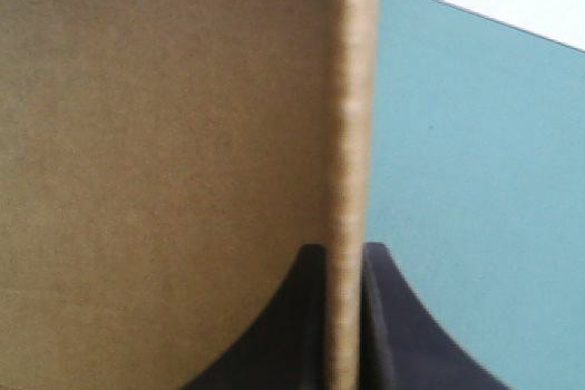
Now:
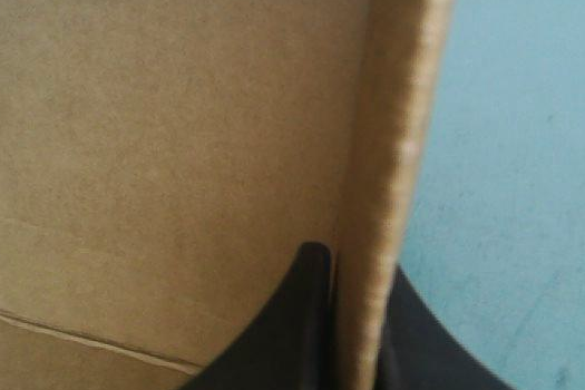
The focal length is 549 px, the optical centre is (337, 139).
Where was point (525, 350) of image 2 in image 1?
hidden
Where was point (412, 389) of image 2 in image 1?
on the gripper
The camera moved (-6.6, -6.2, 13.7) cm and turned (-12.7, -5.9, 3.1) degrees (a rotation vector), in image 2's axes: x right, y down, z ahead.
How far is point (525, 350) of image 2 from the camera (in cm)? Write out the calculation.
In image 1: hidden, so can't triangulate
Estimated depth ≈ 30.3 cm
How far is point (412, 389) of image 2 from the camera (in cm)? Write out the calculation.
In image 1: it moves with the camera, so can't triangulate
Estimated depth ≈ 6.8 cm
